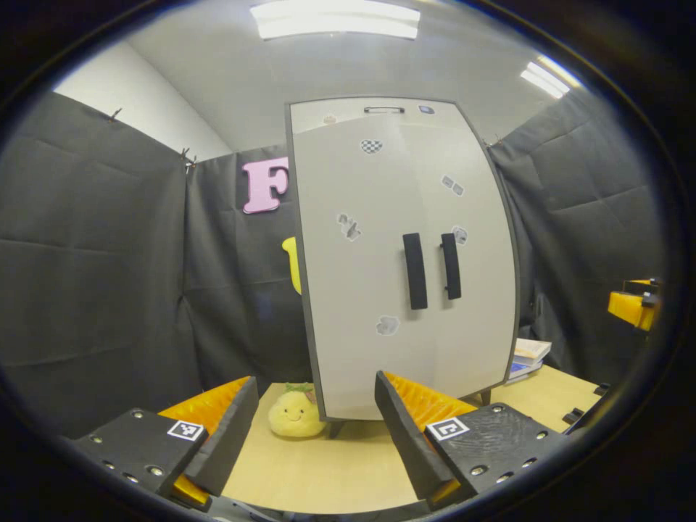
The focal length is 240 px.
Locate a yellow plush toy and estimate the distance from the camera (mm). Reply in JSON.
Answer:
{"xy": [294, 417], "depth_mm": 592}

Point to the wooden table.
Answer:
(317, 471)

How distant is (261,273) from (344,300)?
26.74 inches

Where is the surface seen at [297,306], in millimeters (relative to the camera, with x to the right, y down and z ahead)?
(-225, 233, 1010)

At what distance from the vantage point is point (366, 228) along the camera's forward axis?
1.557ft

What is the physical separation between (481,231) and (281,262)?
0.827 metres

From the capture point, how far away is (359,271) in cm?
46.5

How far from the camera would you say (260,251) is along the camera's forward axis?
103.0 cm

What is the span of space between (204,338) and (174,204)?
841 mm

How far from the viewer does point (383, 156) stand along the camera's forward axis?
1.628 ft

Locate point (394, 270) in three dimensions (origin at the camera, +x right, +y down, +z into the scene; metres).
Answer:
(0.095, 0.022, 0.461)

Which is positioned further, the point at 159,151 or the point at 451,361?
the point at 159,151

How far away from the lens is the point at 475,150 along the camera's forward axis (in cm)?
51.7

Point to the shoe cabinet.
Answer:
(404, 254)

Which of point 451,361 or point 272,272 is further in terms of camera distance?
point 272,272

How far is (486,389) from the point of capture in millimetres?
470

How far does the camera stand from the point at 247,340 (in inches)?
38.90

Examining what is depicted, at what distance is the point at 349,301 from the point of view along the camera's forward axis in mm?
460

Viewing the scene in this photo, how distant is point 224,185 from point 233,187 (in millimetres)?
64
